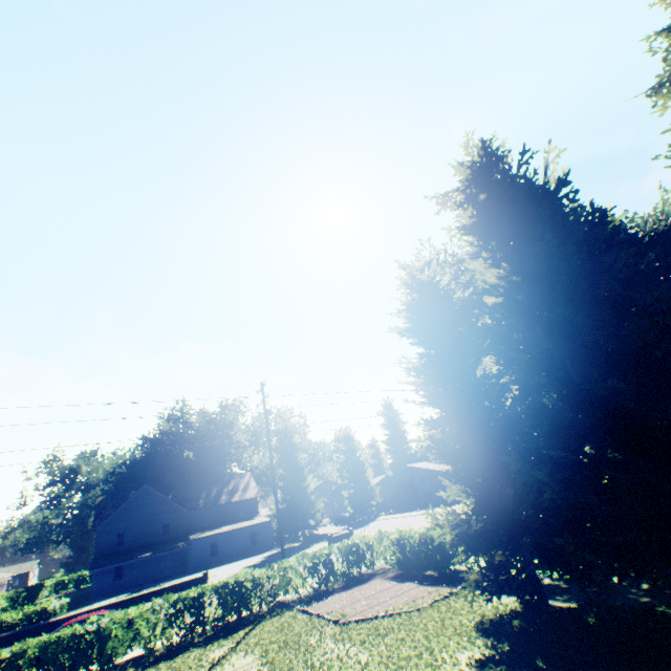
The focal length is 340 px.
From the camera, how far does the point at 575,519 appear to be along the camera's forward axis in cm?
777

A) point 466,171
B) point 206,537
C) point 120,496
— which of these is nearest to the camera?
point 466,171

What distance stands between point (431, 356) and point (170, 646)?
52.5ft

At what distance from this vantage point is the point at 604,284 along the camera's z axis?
7.93 meters

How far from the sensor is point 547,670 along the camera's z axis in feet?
22.0

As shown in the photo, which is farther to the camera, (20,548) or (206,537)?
(20,548)

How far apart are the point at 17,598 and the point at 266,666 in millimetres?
45548

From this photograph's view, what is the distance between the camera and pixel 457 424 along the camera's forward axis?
11.6m

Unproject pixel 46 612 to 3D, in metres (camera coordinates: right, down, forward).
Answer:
(-20.22, 19.41, 23.48)

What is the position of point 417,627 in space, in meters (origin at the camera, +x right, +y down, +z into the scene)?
(2.49, 8.82, 10.13)

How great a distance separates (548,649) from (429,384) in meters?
7.19

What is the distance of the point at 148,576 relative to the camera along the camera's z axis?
3797 cm

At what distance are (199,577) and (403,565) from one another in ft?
65.2

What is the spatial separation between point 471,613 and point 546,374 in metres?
7.79

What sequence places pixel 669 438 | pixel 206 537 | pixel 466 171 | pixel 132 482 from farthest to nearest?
1. pixel 132 482
2. pixel 206 537
3. pixel 466 171
4. pixel 669 438

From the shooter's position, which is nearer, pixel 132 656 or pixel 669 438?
pixel 669 438

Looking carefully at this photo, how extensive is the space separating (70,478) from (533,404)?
97413 millimetres

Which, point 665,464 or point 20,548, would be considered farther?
point 20,548

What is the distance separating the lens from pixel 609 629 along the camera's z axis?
761 cm

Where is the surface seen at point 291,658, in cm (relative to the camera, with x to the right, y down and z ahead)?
(-130, 966, 1002)

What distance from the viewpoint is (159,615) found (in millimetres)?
14484

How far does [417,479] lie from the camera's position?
55688 mm

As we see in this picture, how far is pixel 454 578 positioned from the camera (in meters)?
14.1
